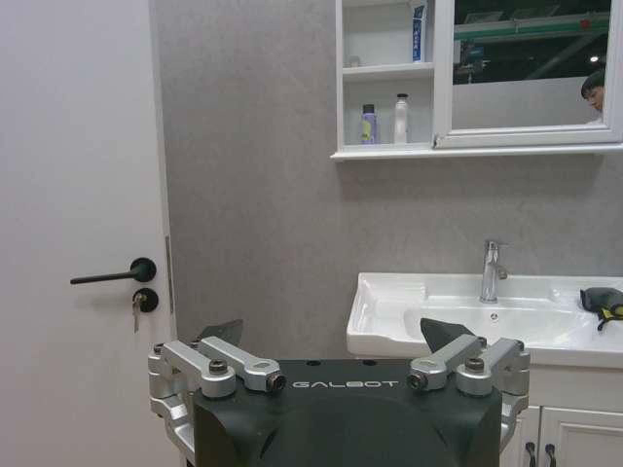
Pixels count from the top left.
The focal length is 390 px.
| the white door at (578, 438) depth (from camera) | 29.0 in |
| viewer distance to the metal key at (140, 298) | 28.7 in |
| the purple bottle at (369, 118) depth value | 42.3 in |
